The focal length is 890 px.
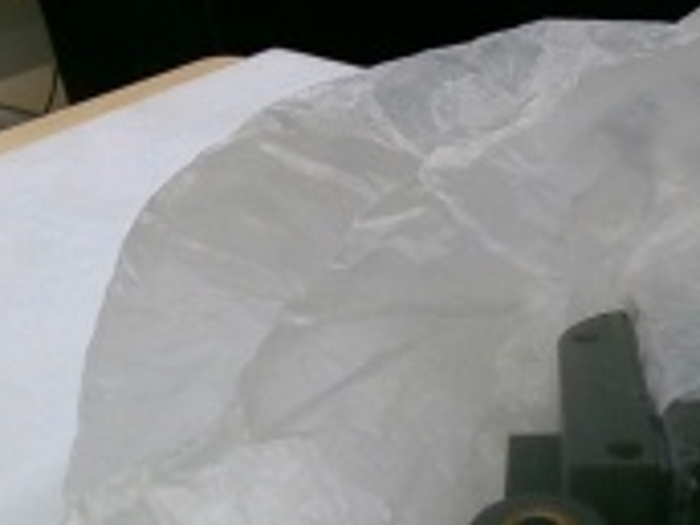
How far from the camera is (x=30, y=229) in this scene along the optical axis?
17.40 inches

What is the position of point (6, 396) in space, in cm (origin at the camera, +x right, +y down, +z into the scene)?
(-11.8, 4.8, 34.2)

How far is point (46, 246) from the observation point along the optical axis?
16.92 inches

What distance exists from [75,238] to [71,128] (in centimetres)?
12.1

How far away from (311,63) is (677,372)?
0.559m

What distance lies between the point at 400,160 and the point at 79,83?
1.504m

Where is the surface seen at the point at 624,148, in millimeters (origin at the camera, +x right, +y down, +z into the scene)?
(41, -17, 128)

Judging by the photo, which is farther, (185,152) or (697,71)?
(185,152)

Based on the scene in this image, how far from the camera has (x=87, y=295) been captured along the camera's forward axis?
395 mm

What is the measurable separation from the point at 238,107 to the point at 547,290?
0.455 m

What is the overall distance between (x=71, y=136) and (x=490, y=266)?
431mm

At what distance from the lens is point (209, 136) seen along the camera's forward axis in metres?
0.526

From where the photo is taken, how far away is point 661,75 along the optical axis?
0.417ft

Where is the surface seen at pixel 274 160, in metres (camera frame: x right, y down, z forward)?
(-0.013, -0.018, 0.170)

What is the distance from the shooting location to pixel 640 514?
2.96 inches

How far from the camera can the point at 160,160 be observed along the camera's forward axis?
503 millimetres

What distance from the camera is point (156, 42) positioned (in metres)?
1.630

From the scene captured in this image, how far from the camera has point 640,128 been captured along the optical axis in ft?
0.417

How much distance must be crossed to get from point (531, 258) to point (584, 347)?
0.115 feet
